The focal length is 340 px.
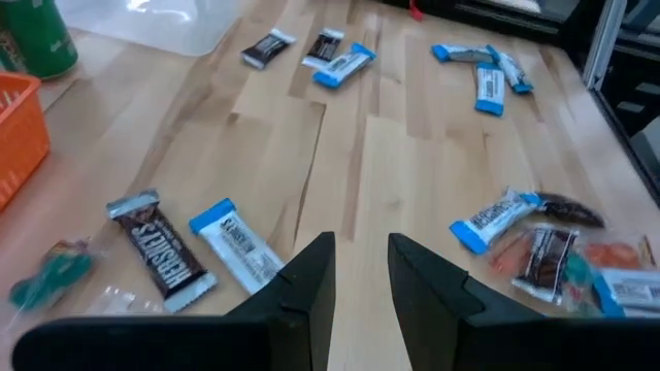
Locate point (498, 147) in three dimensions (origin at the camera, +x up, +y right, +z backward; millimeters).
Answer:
(44, 179, -359)

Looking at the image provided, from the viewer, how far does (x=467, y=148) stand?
34.9 cm

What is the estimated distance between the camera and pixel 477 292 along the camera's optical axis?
2.64 inches

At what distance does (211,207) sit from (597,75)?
55.7cm

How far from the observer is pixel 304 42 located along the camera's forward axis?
0.41 metres

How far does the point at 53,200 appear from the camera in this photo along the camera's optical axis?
232 mm

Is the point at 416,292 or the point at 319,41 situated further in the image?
the point at 319,41

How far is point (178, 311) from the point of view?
0.20m

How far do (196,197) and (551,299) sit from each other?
10.53 inches

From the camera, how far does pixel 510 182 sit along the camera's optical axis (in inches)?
12.93

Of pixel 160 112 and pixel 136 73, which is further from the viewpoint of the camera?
pixel 136 73

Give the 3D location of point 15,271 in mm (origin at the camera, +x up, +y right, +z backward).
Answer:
(-51, -193, -202)

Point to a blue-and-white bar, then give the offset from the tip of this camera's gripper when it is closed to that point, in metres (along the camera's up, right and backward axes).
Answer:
(236, 247), offset (-0.021, -0.075, -0.114)

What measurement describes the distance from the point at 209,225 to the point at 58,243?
0.307 feet

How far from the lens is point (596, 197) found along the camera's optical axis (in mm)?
338

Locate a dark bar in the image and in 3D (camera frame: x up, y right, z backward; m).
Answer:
[160, 247], at (-0.039, -0.113, -0.218)

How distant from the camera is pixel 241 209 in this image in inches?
10.10

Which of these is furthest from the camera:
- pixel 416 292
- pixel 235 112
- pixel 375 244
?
pixel 235 112

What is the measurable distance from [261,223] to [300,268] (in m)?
0.18
